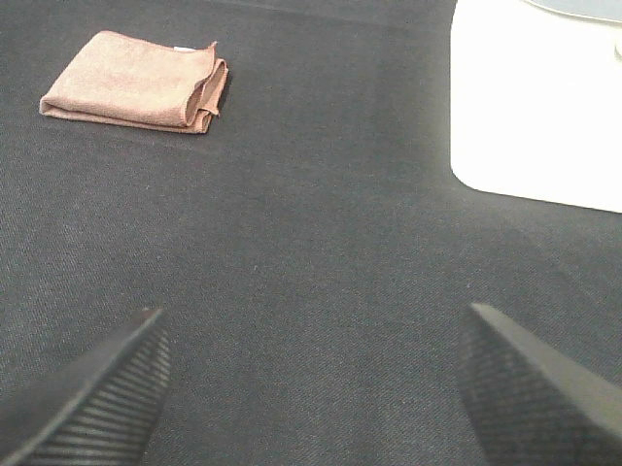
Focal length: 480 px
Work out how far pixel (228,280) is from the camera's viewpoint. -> Depth: 39.5 centimeters.
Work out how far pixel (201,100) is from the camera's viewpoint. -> Depth: 49.8 centimeters.
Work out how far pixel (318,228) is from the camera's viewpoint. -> Depth: 43.3 centimeters.
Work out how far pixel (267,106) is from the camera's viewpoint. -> Depth: 52.9 centimeters.
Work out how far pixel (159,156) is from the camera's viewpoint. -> Depth: 47.6 centimeters.
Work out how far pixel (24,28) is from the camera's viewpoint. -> Depth: 58.4 centimeters.
